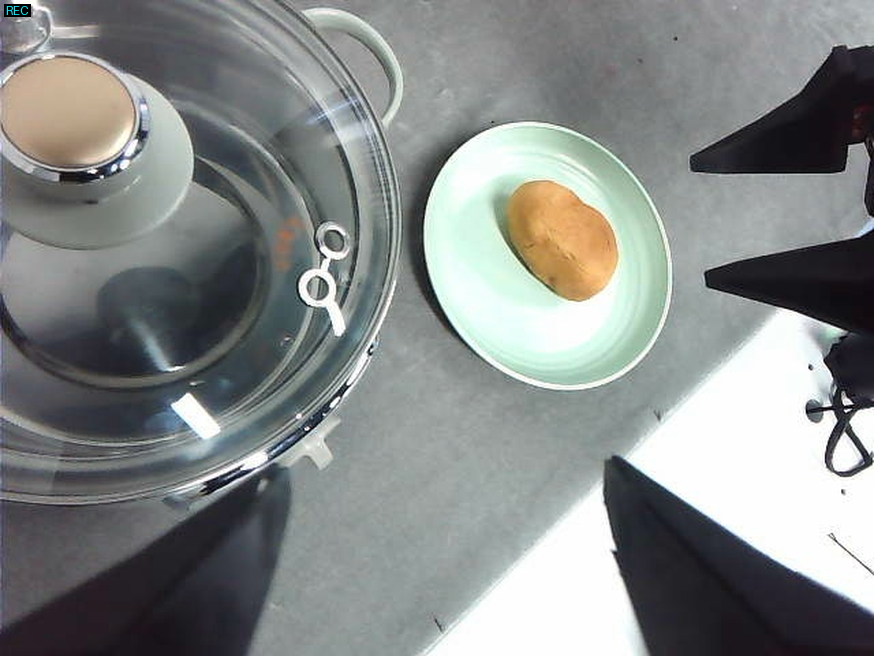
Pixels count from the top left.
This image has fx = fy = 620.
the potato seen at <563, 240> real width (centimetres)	6
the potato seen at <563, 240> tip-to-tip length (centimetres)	10
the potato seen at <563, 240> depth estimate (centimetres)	44
